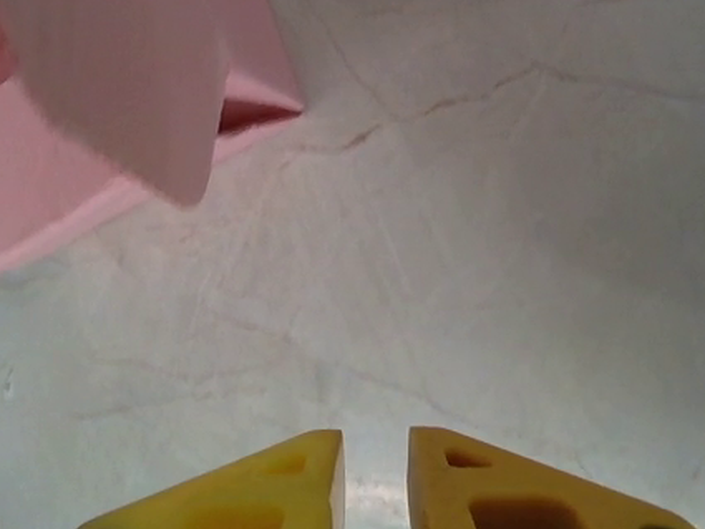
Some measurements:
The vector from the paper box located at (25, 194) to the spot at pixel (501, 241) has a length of 11.2 centimeters.
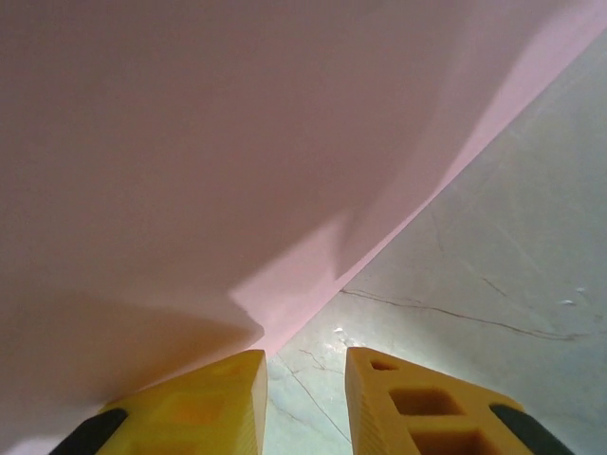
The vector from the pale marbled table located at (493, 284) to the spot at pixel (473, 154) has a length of 3.4 centimeters.
